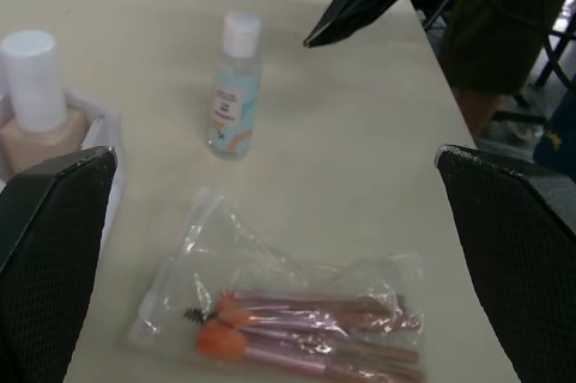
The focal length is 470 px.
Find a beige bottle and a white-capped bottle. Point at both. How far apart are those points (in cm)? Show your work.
Beige bottle: pixel (44, 129), depth ≈ 23.0 cm
White-capped bottle: pixel (238, 70), depth ≈ 29.9 cm
Difference in the image plane ≈ 10.2 cm
Depth difference = 29.9 - 23.0 = 6.9 cm
Total distance = sqrt(difference in the image plane^2 + depth difference^2) = sqrt(10.2^2 + 6.9^2) = 12.3 cm
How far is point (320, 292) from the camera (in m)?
0.257
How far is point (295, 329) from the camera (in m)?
0.232
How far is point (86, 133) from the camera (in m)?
0.259
